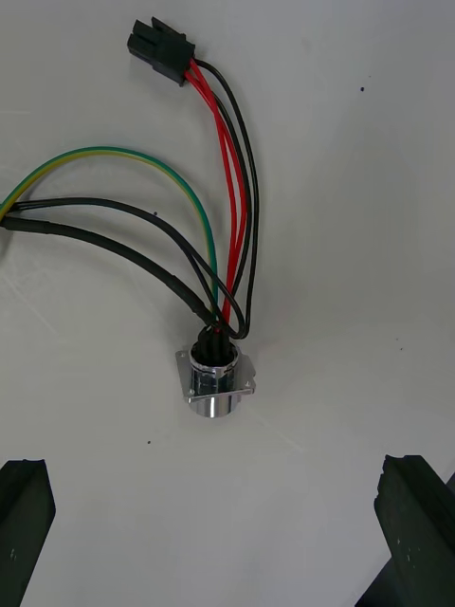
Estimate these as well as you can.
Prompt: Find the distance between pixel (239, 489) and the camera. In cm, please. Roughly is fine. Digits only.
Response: 20

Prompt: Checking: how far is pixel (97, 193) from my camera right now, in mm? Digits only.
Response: 161

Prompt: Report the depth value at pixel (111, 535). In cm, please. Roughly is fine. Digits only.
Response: 20

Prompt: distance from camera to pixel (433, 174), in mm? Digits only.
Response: 172

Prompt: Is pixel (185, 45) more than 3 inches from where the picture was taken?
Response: yes

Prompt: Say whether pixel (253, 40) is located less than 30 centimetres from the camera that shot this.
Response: yes

